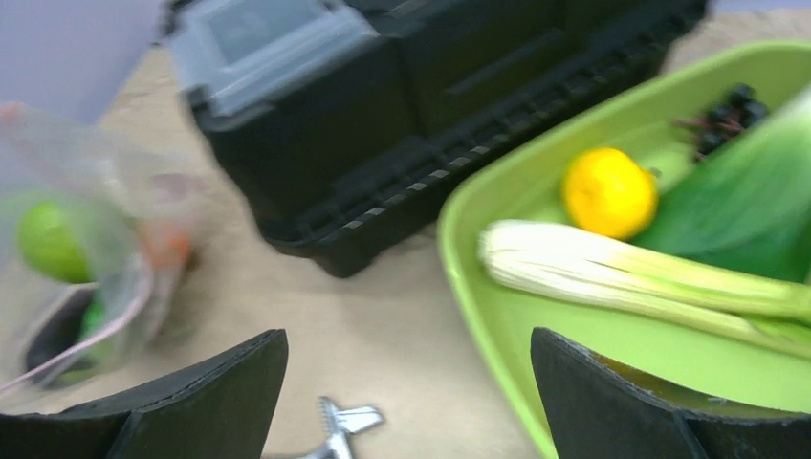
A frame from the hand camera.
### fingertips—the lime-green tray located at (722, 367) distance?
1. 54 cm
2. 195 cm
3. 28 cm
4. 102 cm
3

